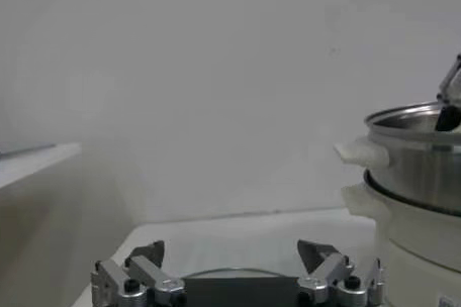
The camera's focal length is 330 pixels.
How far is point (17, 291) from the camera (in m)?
0.857
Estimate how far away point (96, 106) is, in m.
0.718
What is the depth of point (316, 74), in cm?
65.5
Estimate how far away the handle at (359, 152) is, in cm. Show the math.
Real size ≈ 5.2 cm
Endpoints: (337, 152), (387, 152)
Size in the image = 387 − 337 = 50 px
Depth = focal length × real size / size in the image = 330 × 5.2 / 50 = 34.3 cm
